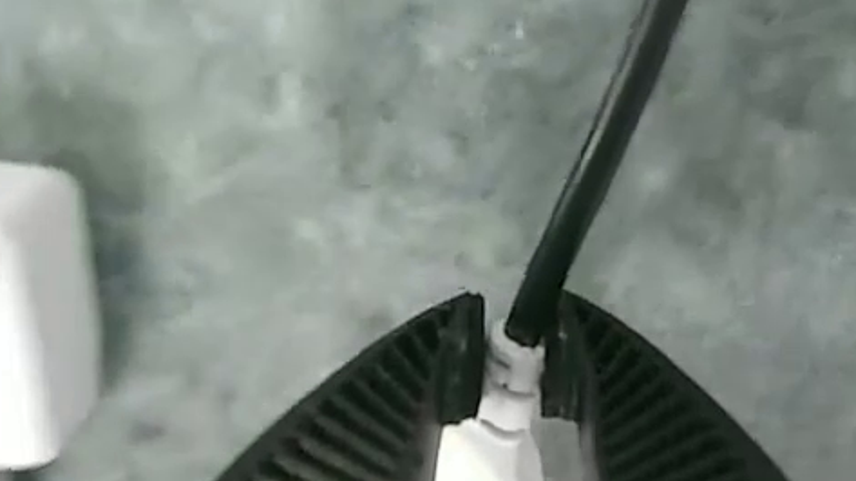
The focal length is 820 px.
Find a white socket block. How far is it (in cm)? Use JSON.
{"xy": [35, 292], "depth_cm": 12.8}
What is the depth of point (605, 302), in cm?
14.5
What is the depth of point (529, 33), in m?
0.130
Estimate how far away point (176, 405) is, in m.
0.154
